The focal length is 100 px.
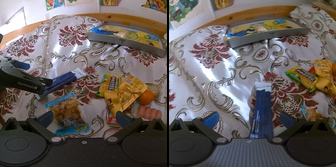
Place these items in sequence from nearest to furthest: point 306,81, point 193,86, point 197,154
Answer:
point 197,154, point 306,81, point 193,86

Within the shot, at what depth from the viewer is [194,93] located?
232 mm

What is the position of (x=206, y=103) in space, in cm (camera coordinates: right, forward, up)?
(-11.6, 21.7, -5.1)

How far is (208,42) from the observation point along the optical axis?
0.334 m

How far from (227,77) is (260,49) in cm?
15.5

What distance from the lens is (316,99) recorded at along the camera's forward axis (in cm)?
17.3

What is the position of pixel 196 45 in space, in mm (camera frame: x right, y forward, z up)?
(-219, 310, 153)

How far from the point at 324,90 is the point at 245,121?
19.2cm

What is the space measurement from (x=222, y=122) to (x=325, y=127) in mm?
189

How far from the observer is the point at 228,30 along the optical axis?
1.404 ft

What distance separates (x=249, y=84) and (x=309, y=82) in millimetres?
159

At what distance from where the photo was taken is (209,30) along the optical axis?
364mm

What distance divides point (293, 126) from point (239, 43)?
33.8 cm

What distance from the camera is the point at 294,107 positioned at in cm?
18.5

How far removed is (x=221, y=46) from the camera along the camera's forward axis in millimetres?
333

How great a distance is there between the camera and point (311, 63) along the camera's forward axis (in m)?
0.273

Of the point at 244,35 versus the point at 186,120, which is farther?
the point at 244,35

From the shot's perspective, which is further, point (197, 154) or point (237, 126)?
point (237, 126)

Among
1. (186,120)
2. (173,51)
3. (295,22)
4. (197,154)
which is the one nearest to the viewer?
(197,154)

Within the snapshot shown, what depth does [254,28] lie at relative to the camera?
0.455 meters

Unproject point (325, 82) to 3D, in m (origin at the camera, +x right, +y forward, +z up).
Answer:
(0.173, 0.177, 0.006)

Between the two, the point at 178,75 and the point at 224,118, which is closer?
the point at 224,118

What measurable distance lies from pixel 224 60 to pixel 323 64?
1.009 feet
